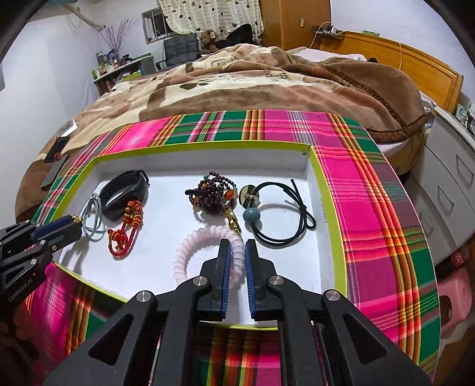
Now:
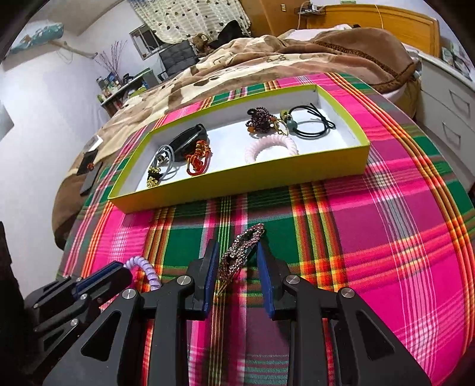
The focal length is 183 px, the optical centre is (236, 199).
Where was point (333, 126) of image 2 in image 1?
[312, 225]
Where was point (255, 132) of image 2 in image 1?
[200, 209]
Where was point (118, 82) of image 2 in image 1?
[116, 61]
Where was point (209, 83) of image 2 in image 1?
[196, 88]
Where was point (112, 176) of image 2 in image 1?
[59, 195]
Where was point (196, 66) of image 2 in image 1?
[193, 64]
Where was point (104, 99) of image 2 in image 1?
[98, 76]
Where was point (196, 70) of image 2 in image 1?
[191, 68]
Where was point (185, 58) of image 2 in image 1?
[188, 51]
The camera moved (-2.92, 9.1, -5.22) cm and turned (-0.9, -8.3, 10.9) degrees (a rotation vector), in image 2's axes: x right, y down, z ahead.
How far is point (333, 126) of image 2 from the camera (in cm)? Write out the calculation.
In image 1: (312, 225)
Lens distortion: too large to triangulate
Depth by eye ≈ 17.9 cm
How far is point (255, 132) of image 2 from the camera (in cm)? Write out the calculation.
In image 1: (200, 209)
Lens distortion: small
Corrected for the turn = (200, 209) rotated by (0.9, 8.3, -10.9) degrees = (229, 210)
Shift in y = 210 − 132 = 78 px
Pixels from centre = 210 − 199 = 11 px
Depth = (focal length × move down − pixels from centre × move ahead) ÷ shift = (183 × 9.1 − 11 × (-5.22)) ÷ 78 = (1665.3 − (-57.42)) ÷ 78 = 1722.72 ÷ 78 = 22.1 cm
